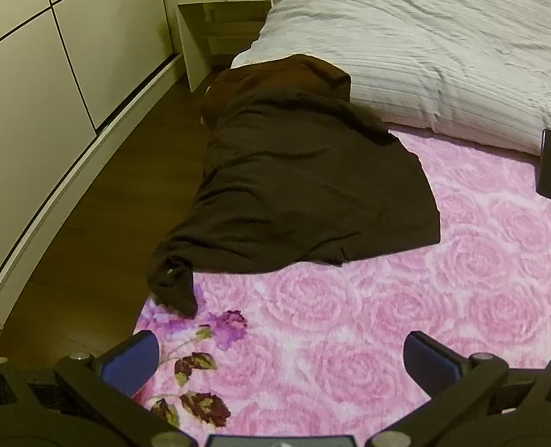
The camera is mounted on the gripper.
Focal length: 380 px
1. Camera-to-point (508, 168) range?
69.4 cm
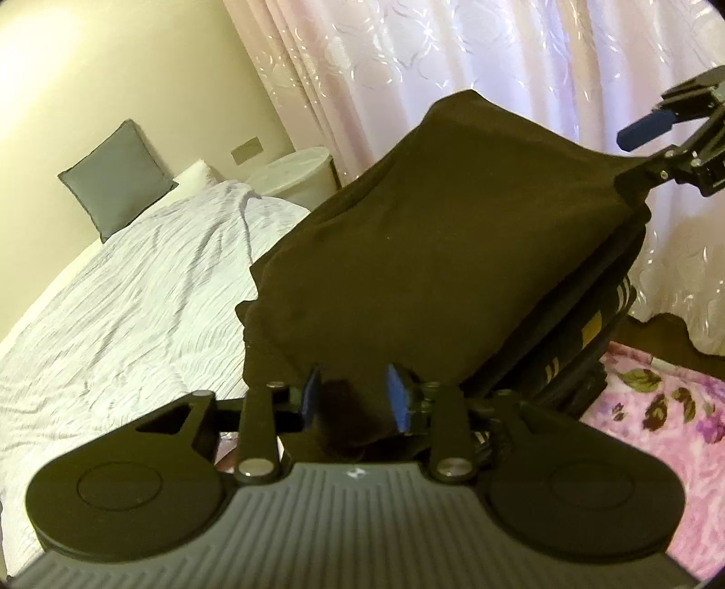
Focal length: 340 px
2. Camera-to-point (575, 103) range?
64.0 cm
